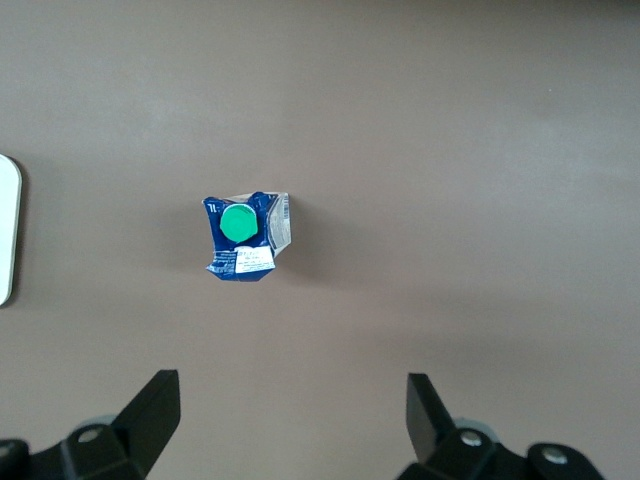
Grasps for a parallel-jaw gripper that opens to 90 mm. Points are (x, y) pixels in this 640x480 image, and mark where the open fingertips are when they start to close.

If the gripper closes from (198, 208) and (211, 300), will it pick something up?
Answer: No

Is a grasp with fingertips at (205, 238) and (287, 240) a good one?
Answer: Yes

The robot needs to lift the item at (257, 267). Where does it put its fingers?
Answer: [[208, 241], [283, 233]]

